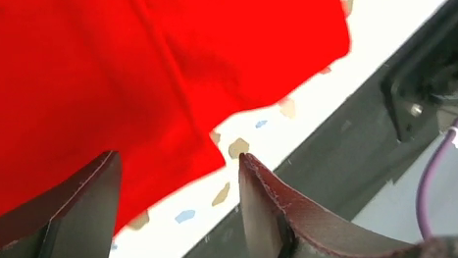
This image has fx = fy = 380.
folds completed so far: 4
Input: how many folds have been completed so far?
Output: 4 folds have been completed so far.
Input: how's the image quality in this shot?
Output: bright but rather blurry
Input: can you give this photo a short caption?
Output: gripper reaching toward red fabric
Input: Is the gripper lined up with the point near <106, 6> to within 3 centimeters?
Output: No.
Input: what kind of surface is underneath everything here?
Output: it's a white surface with scattered tan and pale blue flecks.
